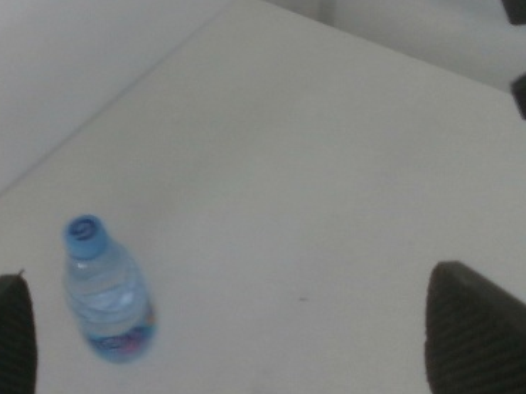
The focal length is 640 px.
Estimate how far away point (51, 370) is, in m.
0.602
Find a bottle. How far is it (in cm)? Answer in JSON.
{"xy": [105, 290], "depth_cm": 50.2}
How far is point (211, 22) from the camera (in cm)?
91.4
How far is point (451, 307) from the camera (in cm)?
10.7
